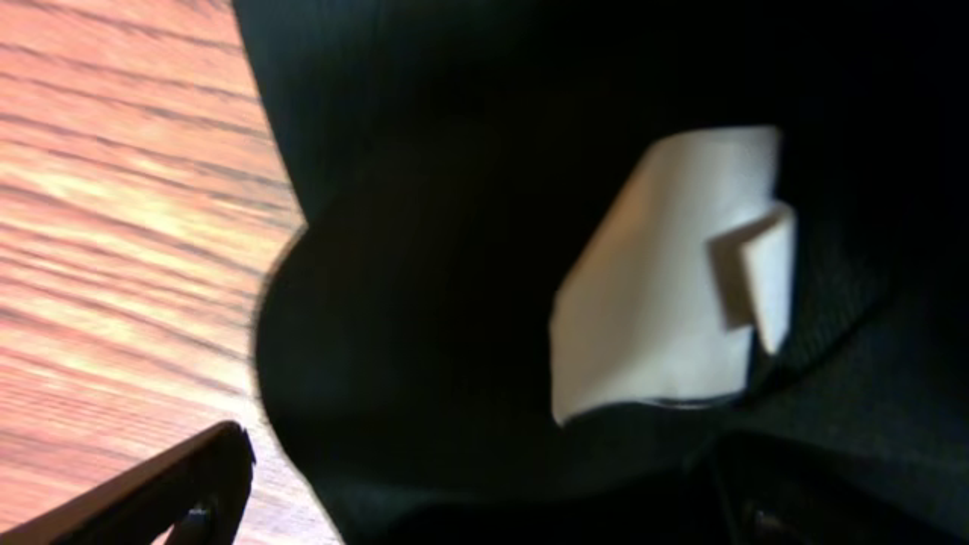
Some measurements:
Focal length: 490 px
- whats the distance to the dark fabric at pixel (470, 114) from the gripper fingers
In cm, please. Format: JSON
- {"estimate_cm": 6.7}
